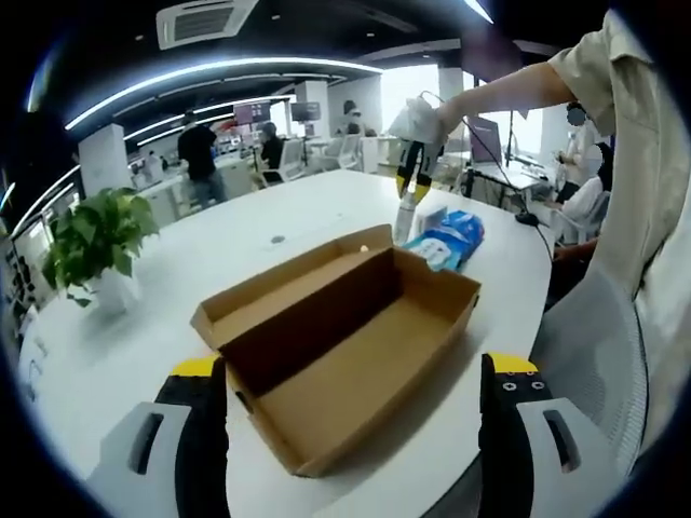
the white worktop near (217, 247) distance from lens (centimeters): 56.5
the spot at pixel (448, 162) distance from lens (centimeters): 231.0
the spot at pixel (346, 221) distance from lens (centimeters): 64.9
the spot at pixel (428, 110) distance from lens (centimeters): 29.3
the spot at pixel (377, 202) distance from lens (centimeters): 77.9
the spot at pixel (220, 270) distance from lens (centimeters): 46.9
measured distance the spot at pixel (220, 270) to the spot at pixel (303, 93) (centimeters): 637.4
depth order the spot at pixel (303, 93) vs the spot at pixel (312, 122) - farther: spot at pixel (303, 93)
